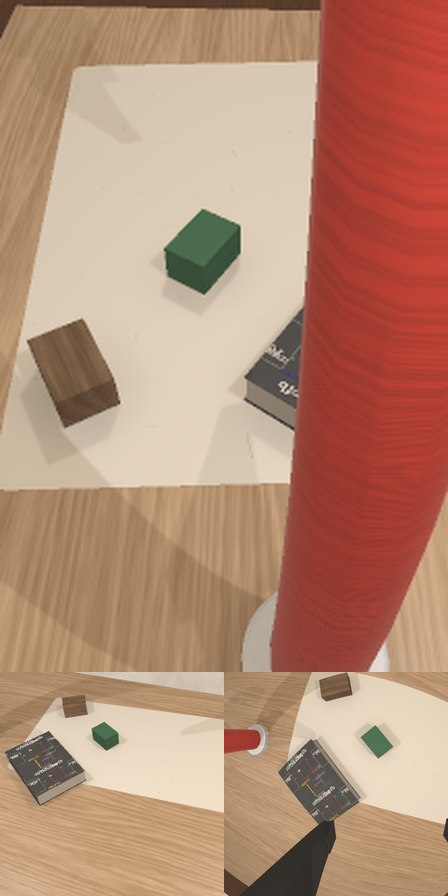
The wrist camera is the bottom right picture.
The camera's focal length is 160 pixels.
Given the book @ (318, 783) and the block @ (376, 742), return the one farther from the camera.

book

Compute the norm of the vector from the book @ (318, 783) to the block @ (376, 742). Measure in centimeters. Number only.

16.6

As seen in the photo, which lies farther from the camera: pixel (346, 840) or pixel (447, 678)?

pixel (346, 840)

